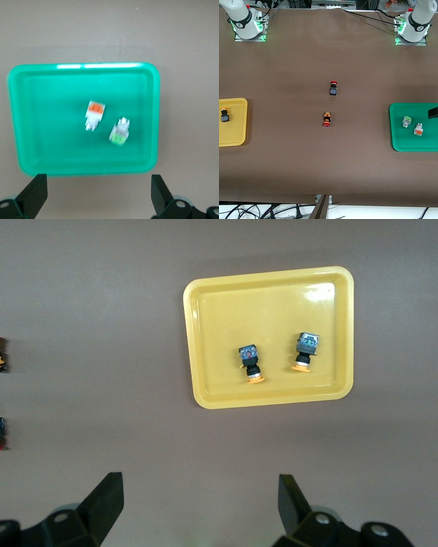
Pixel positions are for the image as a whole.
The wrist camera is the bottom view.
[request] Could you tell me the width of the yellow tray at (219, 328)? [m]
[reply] I'd say 0.336 m.
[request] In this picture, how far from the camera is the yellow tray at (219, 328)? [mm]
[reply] Estimated at 559 mm.
